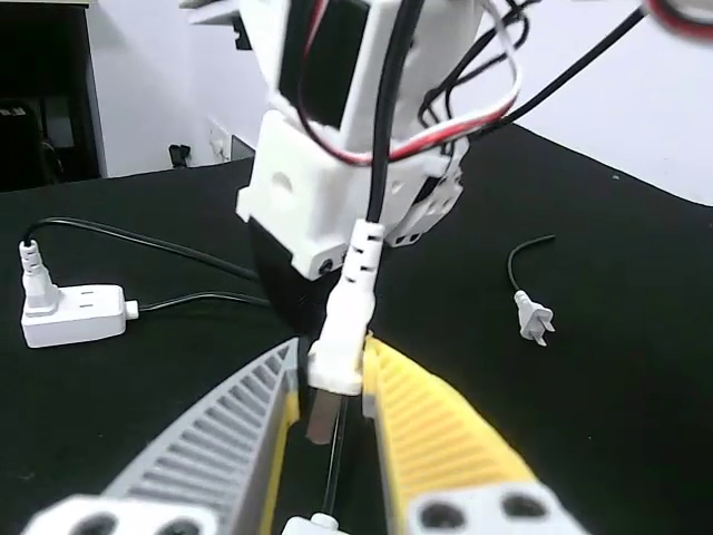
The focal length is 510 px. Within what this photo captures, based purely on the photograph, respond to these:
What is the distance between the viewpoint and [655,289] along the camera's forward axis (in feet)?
1.37

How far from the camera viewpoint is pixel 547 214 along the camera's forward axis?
0.51 m

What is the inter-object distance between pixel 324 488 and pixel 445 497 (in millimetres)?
173

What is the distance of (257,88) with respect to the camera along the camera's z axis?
1.18 meters

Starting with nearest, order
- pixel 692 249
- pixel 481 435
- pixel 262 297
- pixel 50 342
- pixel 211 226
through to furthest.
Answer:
1. pixel 481 435
2. pixel 50 342
3. pixel 262 297
4. pixel 211 226
5. pixel 692 249

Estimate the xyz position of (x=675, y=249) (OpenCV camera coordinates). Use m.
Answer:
(0.316, -0.012, 0.485)

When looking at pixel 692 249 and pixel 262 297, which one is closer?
pixel 262 297

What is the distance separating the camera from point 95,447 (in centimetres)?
23.4

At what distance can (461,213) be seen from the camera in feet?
1.58

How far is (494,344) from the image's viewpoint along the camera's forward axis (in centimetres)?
33.4

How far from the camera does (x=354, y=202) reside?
15.2 centimetres

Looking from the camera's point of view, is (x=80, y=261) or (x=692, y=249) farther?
(x=692, y=249)

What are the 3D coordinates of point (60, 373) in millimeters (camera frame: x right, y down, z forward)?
(-148, 59, 265)

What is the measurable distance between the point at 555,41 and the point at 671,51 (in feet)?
0.46

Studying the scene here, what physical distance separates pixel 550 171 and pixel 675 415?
362mm

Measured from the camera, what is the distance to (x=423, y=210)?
0.555 ft

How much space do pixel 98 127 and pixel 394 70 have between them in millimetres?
1524
